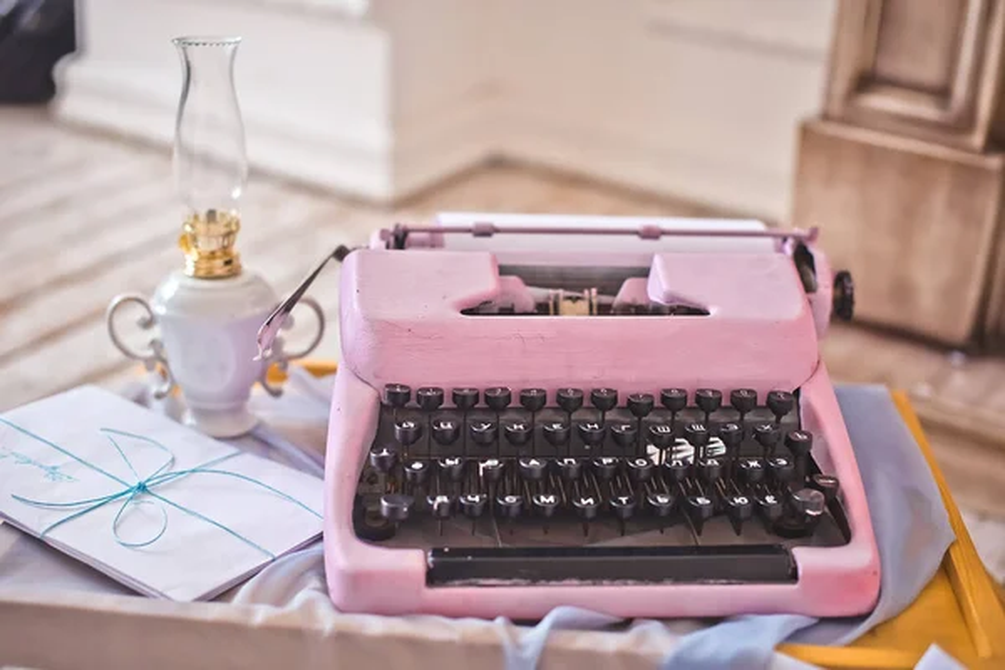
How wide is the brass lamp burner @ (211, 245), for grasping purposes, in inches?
Around 1.6 in, I'd say.
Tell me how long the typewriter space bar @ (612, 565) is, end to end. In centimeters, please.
I'd guess 18.7 cm.
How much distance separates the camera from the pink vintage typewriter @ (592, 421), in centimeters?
Around 107.3 cm.
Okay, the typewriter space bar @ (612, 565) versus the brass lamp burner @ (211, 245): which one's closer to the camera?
It's the typewriter space bar.
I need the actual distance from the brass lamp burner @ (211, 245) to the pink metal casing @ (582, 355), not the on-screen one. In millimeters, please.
Roughly 244 mm.
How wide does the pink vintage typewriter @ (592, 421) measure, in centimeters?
The pink vintage typewriter @ (592, 421): about 28.3 cm.
